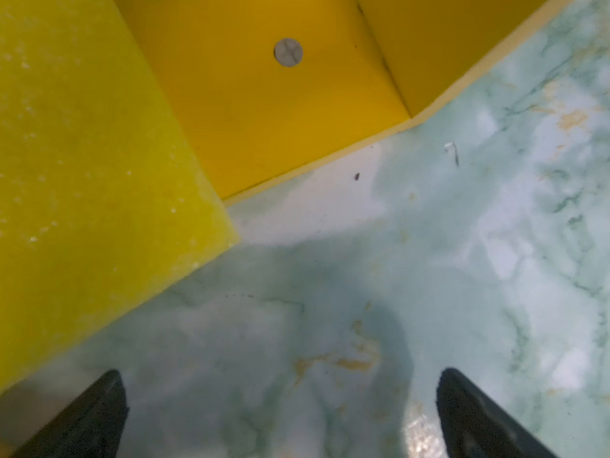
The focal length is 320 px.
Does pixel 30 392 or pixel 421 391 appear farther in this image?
pixel 421 391

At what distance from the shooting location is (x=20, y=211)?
6.8 cm

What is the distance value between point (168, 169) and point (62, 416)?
60mm

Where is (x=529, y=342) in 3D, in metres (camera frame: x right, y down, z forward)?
(0.079, 0.037, 0.129)

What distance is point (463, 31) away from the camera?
0.088m

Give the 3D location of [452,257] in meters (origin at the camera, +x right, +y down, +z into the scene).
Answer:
(0.053, 0.009, 0.127)

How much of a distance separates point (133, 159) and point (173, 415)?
0.250 feet

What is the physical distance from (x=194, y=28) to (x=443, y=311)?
126 mm

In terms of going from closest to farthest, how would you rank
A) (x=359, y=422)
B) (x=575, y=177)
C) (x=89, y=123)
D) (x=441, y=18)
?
1. (x=89, y=123)
2. (x=441, y=18)
3. (x=359, y=422)
4. (x=575, y=177)

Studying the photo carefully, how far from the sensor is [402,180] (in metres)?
0.125

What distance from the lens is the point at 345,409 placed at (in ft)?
0.374

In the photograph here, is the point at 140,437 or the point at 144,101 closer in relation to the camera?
the point at 144,101

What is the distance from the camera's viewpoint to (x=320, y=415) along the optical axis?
0.112 metres

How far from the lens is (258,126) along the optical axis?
0.104m

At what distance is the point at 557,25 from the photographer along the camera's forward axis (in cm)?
14.6

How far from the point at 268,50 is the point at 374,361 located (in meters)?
0.105

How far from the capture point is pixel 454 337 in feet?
0.407

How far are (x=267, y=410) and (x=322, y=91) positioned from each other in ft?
0.329

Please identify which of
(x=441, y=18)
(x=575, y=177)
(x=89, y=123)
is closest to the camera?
(x=89, y=123)

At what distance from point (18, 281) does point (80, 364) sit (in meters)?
0.043

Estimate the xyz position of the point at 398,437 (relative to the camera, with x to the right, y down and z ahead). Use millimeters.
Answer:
(30, 64, 117)

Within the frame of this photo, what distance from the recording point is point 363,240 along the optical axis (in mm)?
120

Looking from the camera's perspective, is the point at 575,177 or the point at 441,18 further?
the point at 575,177
